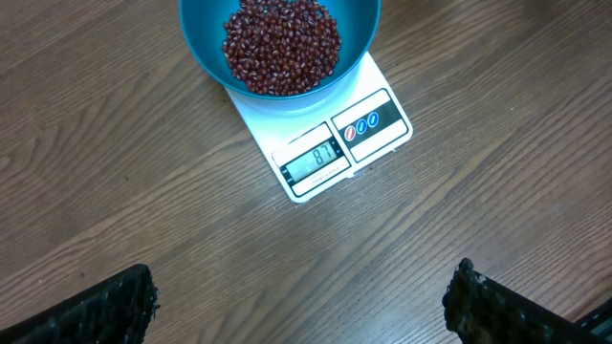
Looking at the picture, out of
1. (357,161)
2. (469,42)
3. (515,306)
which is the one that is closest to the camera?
(515,306)

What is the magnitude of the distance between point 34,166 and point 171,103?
17.2 cm

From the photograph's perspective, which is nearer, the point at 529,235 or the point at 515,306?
the point at 515,306

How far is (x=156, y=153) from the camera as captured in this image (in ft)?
1.151

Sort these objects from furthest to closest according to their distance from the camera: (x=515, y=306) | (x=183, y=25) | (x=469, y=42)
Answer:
(x=469, y=42)
(x=183, y=25)
(x=515, y=306)

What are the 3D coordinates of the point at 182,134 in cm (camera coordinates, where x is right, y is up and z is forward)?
(-14.2, 4.4, 35.2)

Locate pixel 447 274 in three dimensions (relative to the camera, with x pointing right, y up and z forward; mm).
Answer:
(153, -112, 338)

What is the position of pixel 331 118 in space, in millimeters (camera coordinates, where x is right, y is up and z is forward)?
(26, 58, 331)

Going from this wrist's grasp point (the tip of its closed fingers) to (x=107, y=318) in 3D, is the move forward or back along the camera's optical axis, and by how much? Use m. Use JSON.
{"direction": "back", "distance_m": 0.020}

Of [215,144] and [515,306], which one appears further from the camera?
[215,144]

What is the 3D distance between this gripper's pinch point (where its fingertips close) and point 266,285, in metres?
0.263

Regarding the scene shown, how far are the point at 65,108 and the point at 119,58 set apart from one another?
0.084 m

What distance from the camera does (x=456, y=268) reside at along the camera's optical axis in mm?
338

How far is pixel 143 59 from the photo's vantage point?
0.360 m

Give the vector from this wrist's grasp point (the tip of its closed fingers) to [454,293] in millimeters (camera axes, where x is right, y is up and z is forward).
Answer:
(48, -5, 3)

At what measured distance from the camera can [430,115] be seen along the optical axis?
35.1 cm

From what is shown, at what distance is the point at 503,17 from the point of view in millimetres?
359

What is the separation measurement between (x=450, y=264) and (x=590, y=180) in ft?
0.606

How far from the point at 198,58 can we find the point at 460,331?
0.827 ft

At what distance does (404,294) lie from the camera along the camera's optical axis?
337 millimetres

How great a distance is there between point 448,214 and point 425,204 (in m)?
0.027

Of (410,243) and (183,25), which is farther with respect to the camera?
(410,243)

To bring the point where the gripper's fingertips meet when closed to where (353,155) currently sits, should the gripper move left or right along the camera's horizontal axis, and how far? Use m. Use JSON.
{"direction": "right", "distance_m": 0.051}

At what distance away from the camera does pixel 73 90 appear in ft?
1.174

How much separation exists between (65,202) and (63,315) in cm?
36.1

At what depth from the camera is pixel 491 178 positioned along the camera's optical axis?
0.345 metres

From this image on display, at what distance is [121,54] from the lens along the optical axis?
1.182ft
